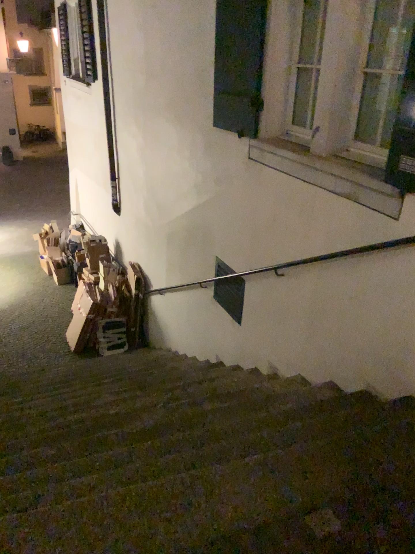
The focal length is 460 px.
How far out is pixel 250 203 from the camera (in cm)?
372

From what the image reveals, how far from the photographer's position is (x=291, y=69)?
10.6 ft

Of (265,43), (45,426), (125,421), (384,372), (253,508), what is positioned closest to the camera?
(253,508)

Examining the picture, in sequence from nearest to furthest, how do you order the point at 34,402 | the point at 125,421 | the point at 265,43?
the point at 125,421
the point at 265,43
the point at 34,402

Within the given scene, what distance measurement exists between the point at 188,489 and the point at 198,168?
344cm

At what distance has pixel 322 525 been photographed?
4.93 feet

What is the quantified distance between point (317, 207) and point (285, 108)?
35.3 inches

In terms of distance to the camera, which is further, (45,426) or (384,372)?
(45,426)

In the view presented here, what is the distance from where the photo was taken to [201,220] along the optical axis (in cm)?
467

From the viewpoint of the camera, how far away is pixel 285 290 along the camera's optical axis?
11.4ft

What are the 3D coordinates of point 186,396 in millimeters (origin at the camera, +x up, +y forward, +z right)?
(-905, 3324, -150)

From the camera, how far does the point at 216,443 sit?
7.07 ft

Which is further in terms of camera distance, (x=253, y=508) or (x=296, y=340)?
(x=296, y=340)

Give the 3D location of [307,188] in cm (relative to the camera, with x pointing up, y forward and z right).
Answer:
(55, 304, 66)

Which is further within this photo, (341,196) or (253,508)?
(341,196)

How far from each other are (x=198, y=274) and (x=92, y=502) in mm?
3342

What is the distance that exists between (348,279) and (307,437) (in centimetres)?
109

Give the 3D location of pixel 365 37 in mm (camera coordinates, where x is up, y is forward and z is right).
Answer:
(1334, 2617, 905)

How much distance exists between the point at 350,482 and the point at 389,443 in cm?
31

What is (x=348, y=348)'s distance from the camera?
9.41ft

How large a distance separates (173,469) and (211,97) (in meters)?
3.20

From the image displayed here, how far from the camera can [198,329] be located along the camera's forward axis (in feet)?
16.3

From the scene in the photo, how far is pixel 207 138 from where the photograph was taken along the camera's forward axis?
4.31m
